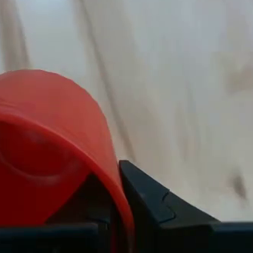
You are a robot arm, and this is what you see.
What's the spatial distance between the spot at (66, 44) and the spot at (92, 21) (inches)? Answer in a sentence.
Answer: A string stretched from the spot at (66, 44) to the spot at (92, 21) would measure 1.1 inches.
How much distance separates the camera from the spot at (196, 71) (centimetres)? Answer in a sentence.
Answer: The spot at (196, 71) is at a depth of 20.3 centimetres.
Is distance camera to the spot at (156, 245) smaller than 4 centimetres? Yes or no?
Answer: No.
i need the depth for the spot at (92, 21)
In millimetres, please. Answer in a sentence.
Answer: Looking through the camera, the spot at (92, 21) is about 206 millimetres away.
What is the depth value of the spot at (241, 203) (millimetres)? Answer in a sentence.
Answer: The camera is separated from the spot at (241, 203) by 200 millimetres.
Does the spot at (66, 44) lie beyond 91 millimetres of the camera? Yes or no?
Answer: Yes.
